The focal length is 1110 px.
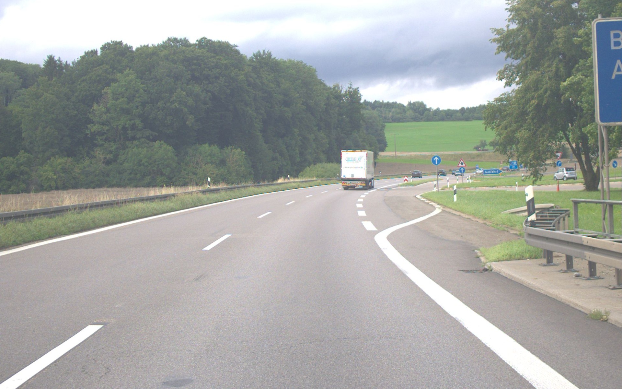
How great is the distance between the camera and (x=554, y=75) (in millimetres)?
70088

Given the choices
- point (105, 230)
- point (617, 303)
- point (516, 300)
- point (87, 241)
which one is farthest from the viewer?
point (105, 230)

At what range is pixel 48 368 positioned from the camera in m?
8.68

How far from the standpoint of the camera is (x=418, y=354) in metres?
9.53

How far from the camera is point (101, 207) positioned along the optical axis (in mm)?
33874

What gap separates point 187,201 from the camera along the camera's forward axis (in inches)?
1932

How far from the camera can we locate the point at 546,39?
70.7 m

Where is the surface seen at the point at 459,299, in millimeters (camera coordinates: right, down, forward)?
(1905, 1364, 14040)

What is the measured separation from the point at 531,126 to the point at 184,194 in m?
31.3

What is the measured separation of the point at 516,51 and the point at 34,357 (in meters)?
68.6

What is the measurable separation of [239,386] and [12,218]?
18453 mm

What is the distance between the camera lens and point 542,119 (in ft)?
232

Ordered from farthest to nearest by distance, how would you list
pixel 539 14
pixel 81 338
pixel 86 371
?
pixel 539 14, pixel 81 338, pixel 86 371

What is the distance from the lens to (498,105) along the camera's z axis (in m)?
76.7

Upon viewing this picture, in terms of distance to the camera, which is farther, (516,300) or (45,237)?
(45,237)

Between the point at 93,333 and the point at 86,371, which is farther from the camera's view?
the point at 93,333

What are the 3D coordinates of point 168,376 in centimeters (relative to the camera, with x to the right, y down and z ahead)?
(-107, 140, 844)

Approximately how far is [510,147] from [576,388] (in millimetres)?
69072

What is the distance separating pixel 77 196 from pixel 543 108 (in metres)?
44.1

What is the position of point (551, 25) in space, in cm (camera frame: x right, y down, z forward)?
(1538, -1040, 7044)

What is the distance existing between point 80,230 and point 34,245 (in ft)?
17.3

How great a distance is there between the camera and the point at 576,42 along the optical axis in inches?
2704

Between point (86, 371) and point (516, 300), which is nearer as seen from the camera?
point (86, 371)
